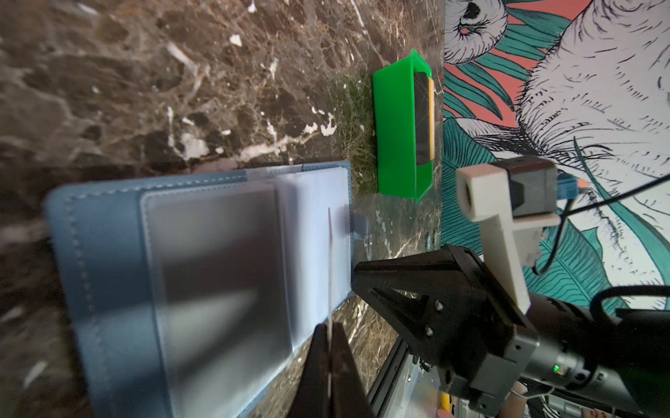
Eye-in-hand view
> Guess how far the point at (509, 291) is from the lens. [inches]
about 6.1 inches
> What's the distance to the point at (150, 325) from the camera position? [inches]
about 3.0 inches
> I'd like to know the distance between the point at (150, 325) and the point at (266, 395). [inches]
about 3.3 inches
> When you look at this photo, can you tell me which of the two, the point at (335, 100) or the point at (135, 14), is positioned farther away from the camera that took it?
the point at (335, 100)
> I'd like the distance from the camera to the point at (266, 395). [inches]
about 5.1 inches
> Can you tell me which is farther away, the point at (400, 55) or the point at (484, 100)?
the point at (484, 100)
